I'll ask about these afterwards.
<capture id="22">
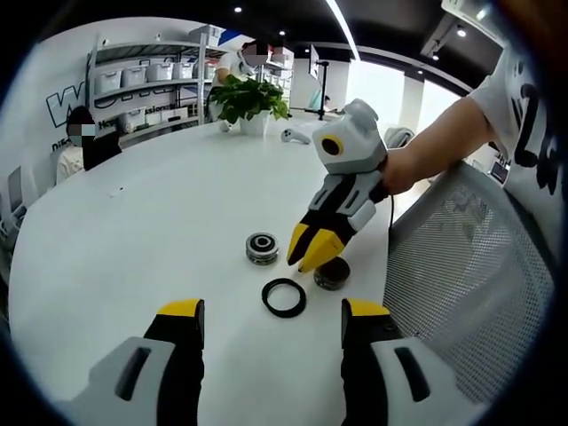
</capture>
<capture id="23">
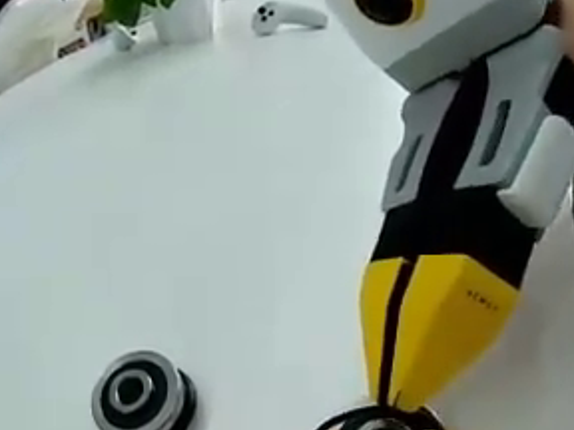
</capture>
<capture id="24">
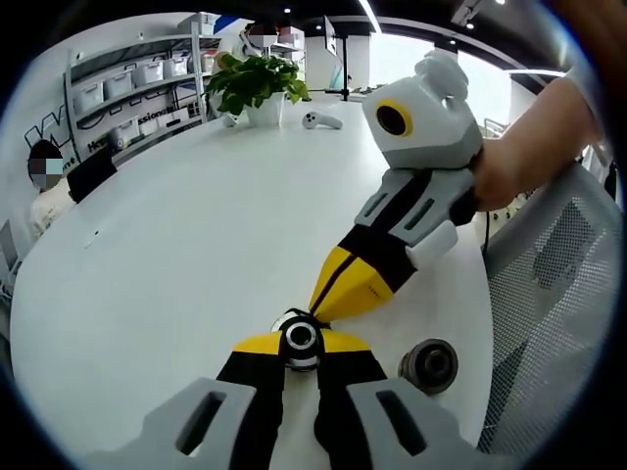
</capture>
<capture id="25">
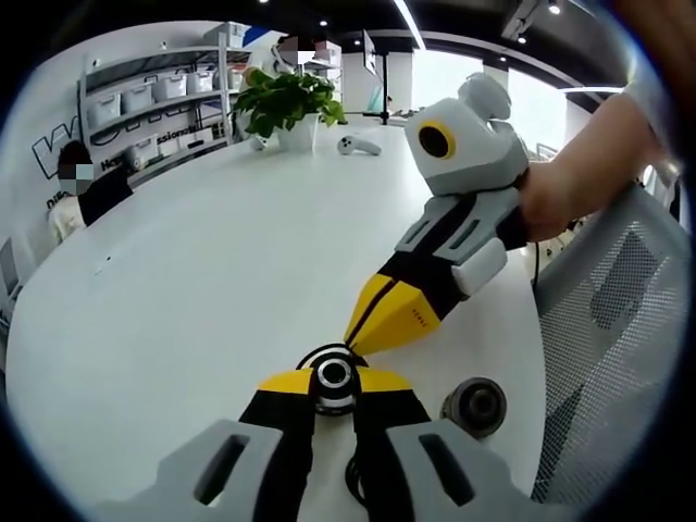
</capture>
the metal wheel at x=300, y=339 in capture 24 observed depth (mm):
122
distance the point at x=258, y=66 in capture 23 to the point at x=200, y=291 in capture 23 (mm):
373
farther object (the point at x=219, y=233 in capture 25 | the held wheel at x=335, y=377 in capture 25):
point at x=219, y=233 in capture 25
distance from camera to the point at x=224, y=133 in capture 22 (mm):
856
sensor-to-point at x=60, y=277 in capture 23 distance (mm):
245
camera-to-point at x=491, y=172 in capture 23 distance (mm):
107
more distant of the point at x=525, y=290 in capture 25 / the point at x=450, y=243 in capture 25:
point at x=525, y=290 in capture 25
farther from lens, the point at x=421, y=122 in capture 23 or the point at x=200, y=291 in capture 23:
point at x=200, y=291 in capture 23
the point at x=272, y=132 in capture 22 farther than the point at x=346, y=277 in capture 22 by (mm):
718
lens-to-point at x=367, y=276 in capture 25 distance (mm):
217
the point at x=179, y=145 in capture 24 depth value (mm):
611
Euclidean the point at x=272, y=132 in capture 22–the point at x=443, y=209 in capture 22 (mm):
877
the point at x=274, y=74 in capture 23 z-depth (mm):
471
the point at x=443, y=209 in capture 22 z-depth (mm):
214
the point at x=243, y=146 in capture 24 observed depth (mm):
482
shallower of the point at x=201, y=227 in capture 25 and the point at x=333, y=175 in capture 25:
point at x=201, y=227 in capture 25
